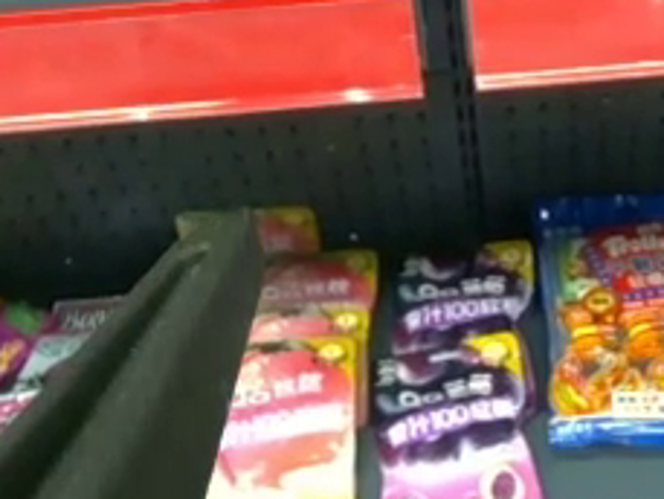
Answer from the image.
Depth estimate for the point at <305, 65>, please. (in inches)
15.3 in
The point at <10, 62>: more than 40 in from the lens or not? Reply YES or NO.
NO
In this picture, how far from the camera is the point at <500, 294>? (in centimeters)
76.9 cm
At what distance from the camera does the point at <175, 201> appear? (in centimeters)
87.1 cm
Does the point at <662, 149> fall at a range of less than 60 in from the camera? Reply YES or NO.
YES
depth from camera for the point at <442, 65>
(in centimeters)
38.2 cm
